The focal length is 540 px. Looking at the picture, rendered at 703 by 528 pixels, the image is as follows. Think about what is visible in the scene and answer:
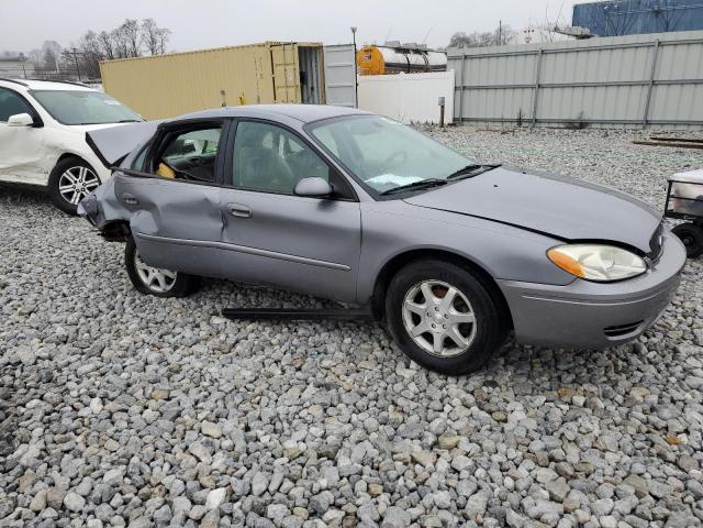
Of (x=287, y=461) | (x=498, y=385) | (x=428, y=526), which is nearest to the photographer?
(x=428, y=526)

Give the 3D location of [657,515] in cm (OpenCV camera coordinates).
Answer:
(124, 102, 218)

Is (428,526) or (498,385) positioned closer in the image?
(428,526)

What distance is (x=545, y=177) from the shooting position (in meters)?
3.73

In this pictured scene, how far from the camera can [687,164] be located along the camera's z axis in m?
9.66

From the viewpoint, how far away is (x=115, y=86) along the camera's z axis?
19969 millimetres

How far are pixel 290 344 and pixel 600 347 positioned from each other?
1.94 meters

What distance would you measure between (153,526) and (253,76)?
15.2m

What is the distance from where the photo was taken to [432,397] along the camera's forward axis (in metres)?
3.03

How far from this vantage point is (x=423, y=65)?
27.0 meters

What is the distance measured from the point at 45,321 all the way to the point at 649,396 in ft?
13.9

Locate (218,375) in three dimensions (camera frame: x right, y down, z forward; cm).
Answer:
(-83, 70, 337)

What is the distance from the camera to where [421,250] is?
3.07 meters

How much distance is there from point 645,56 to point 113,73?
17.6m

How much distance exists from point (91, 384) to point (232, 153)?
1759 millimetres

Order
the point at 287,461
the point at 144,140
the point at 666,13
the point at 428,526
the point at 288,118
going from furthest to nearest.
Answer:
the point at 666,13, the point at 144,140, the point at 288,118, the point at 287,461, the point at 428,526

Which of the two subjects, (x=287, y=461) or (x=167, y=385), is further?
(x=167, y=385)

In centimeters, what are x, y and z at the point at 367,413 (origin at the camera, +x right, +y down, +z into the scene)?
(9, 81, 294)

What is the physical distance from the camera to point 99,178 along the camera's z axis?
7.15 meters

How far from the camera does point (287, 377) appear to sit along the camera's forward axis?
3312 millimetres

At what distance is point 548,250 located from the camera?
272 cm

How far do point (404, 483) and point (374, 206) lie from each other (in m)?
1.54

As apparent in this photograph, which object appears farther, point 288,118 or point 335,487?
point 288,118
